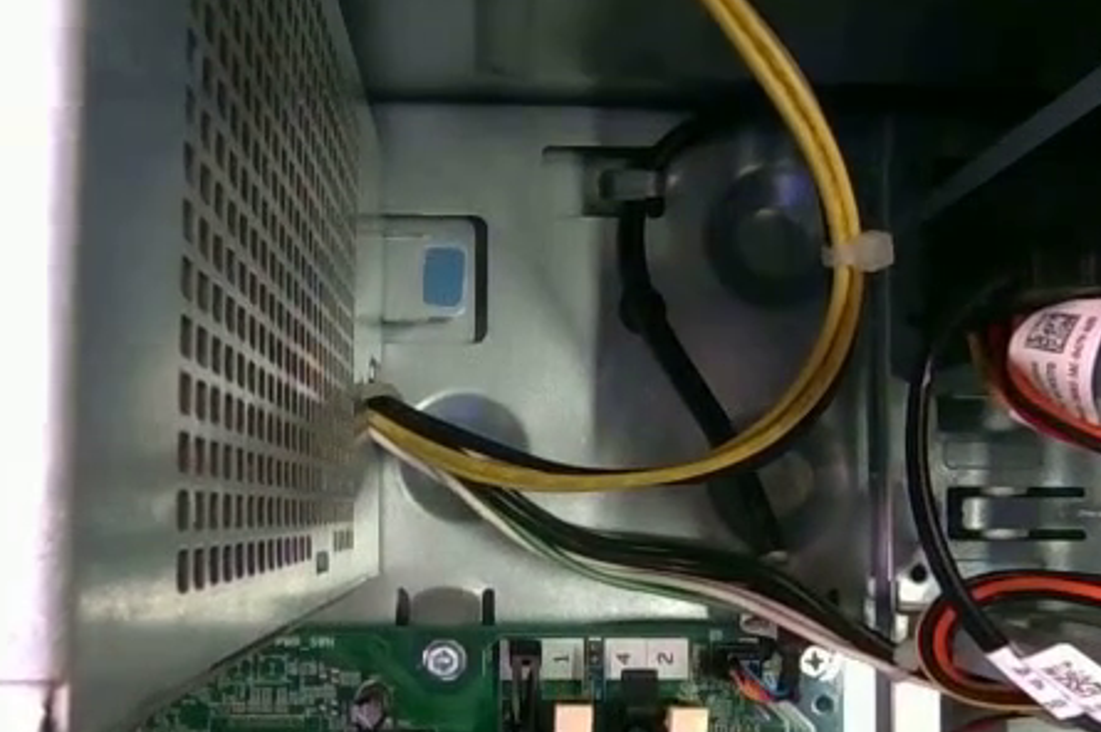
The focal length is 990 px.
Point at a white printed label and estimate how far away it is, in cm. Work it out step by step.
Location: (1057, 340)
Opposite edges: (1011, 347), (1097, 359)
Apparent span = sqrt((1097 - 1011)^2 + (359 - 347)^2) = 87 px
Physical span: about 1.2 cm
Distance from the camera = focal length * physical span / apparent span = 990 * 1.2 / 87 = 13.7 cm
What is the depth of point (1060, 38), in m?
0.166
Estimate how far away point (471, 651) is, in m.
0.191
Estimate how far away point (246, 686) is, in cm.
18.9
